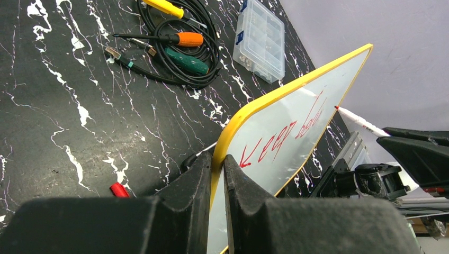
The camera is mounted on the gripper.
If the red cap located at (117,188) and the white marker located at (376,130) got mixed up and traded places, where would the red cap located at (117,188) sit relative to the white marker located at (376,130) afterward, left or right?
right
Sweeping your eyes left to right across the picture, which one do you see second, the red cap located at (117,188) or the white marker located at (376,130)?
the white marker
